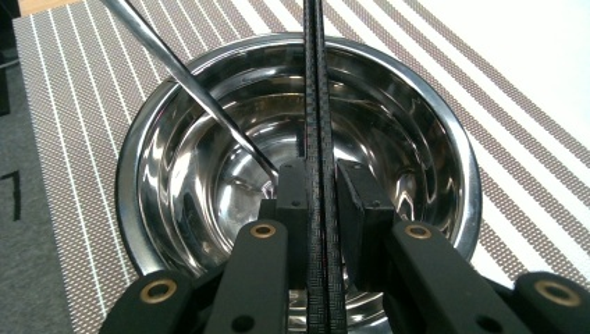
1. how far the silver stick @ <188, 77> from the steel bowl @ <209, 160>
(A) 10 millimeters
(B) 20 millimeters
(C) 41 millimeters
C
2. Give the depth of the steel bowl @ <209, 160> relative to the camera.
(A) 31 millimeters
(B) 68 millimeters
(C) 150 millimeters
C
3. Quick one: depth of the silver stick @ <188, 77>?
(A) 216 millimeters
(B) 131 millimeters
B
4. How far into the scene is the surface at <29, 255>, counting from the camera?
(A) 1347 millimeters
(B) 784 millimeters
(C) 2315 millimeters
B
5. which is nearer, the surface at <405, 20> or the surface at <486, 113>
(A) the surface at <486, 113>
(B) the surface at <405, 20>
A
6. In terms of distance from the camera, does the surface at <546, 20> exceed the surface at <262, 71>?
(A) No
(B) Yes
B
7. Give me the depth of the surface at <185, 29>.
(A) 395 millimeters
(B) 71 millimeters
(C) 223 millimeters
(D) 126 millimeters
C
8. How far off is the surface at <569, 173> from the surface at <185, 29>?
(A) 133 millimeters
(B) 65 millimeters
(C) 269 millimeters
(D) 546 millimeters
C
